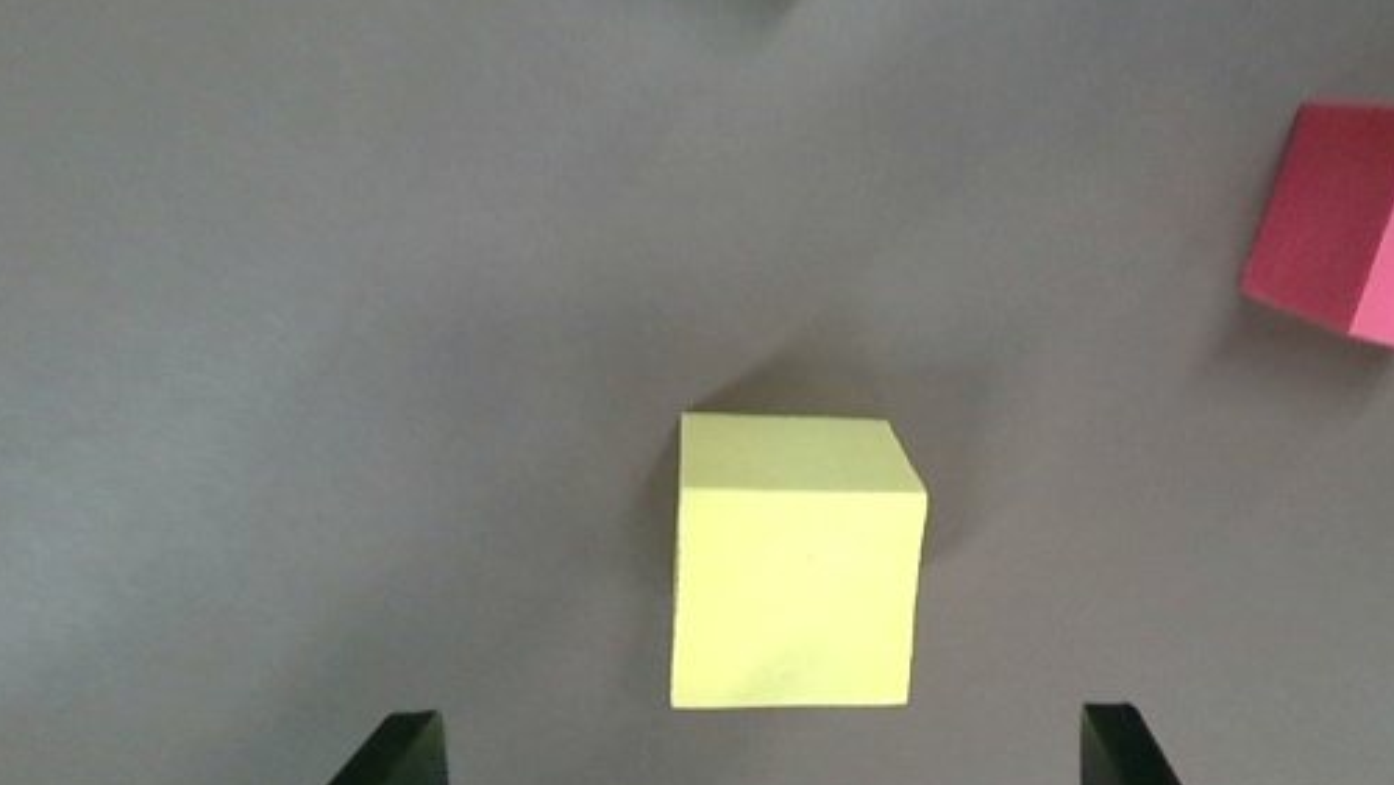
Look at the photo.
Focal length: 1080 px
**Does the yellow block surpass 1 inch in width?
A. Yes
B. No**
A

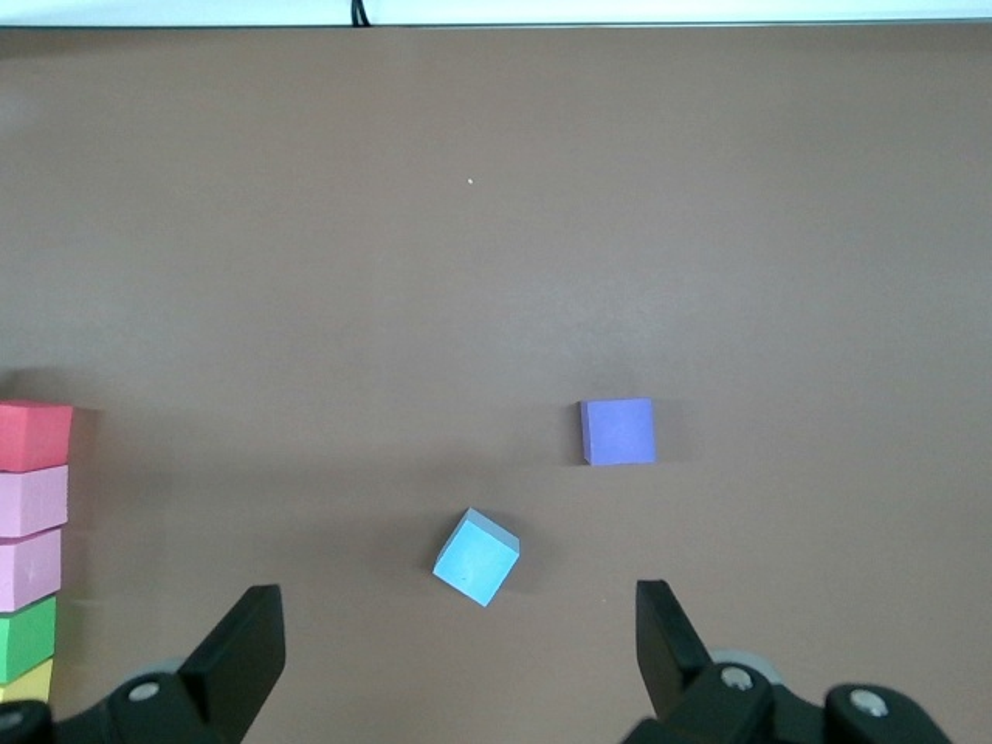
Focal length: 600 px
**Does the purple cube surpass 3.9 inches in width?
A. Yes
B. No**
B

